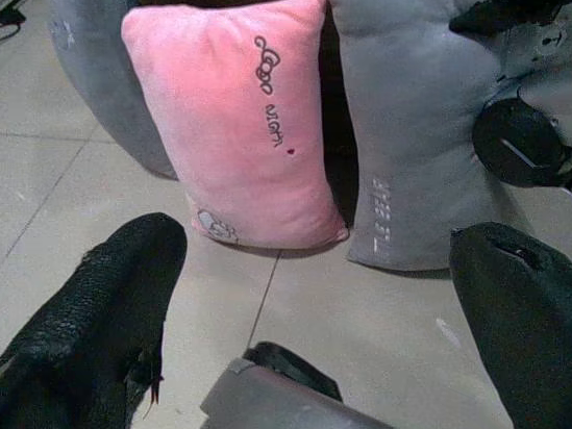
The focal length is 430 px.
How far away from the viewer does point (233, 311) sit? Depth: 69 cm.
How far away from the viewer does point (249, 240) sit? Depth: 69 cm.
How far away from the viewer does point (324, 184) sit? Depth: 61 cm.
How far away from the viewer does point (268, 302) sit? Depth: 69 cm.
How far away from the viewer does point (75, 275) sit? Depth: 7 cm.
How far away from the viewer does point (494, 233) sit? Depth: 9 cm.
